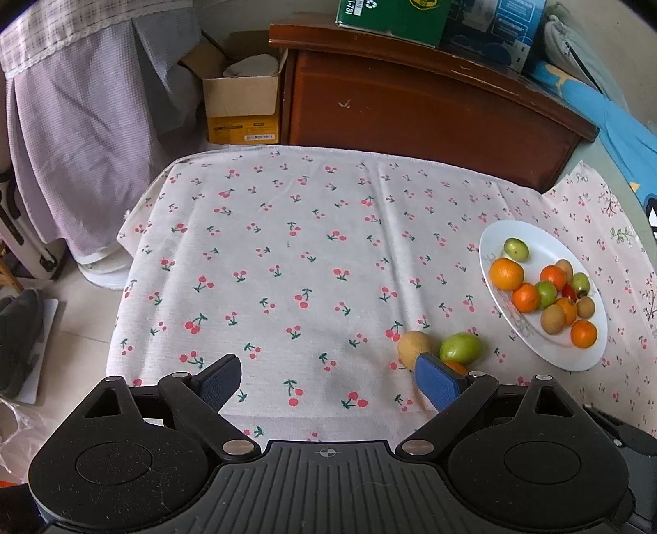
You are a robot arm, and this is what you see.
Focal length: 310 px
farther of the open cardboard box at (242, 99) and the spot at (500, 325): the open cardboard box at (242, 99)
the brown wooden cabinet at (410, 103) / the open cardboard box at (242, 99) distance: 0.270 metres
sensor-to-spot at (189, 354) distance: 0.201 metres
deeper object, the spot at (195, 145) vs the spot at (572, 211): the spot at (195, 145)
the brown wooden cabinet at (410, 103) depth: 0.323 metres
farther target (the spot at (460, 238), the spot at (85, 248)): the spot at (85, 248)
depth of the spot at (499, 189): 0.392 metres
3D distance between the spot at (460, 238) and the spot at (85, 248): 0.597 metres
